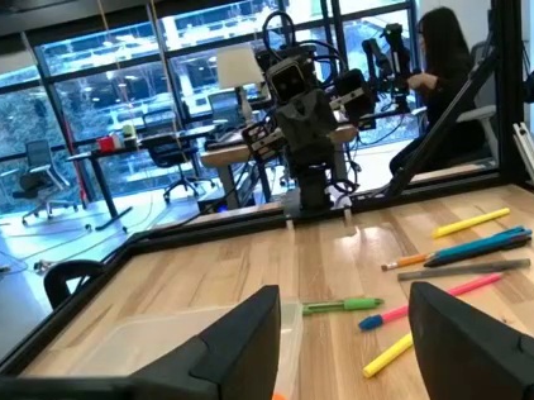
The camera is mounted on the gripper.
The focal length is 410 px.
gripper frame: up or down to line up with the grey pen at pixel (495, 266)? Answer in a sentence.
To aim directly at the grey pen at pixel (495, 266), the end effector must shift, in its own frame, down.
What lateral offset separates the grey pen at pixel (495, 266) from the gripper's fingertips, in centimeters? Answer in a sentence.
The left/right displacement of the grey pen at pixel (495, 266) relative to the tool tip is 20.3 centimeters right.
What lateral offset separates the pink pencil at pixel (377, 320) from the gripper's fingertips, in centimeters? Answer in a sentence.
The left/right displacement of the pink pencil at pixel (377, 320) relative to the tool tip is 5.6 centimeters right.
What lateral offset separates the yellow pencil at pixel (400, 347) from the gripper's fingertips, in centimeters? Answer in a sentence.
The left/right displacement of the yellow pencil at pixel (400, 347) relative to the tool tip is 7.0 centimeters right.
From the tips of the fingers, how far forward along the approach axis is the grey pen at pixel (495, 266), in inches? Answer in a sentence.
Along the tool axis, the grey pen at pixel (495, 266) sits beyond the tool tip by 13.4 inches.
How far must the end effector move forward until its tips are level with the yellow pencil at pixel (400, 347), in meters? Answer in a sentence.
The forward distance from the fingertips along the tool axis to the yellow pencil at pixel (400, 347) is 0.219 meters.
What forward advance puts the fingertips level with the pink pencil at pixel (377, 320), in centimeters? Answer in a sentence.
For the fingertips to be even with the pink pencil at pixel (377, 320), the arm must advance 26.7 centimeters.
